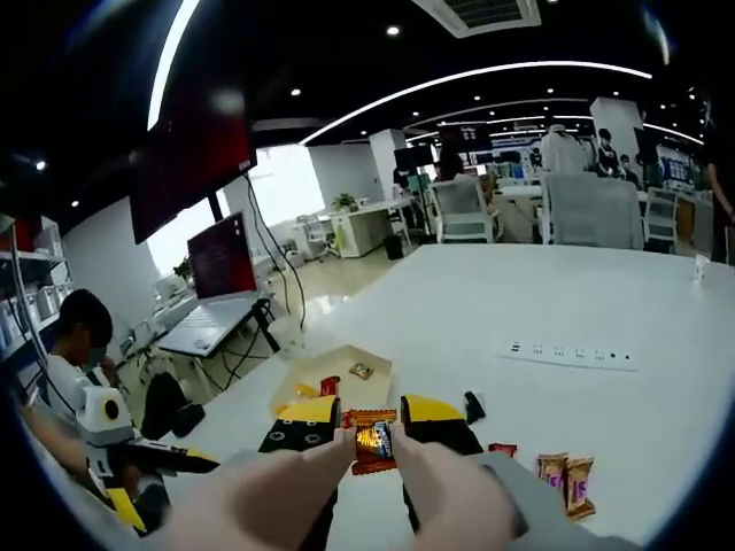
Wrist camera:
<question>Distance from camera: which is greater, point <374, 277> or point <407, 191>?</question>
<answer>point <407, 191></answer>
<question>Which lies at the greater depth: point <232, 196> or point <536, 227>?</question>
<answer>point <232, 196></answer>
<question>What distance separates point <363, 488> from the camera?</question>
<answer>0.7 ft</answer>
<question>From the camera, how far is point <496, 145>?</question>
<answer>16.8 ft</answer>
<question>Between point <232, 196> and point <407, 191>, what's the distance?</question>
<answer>10.9 ft</answer>
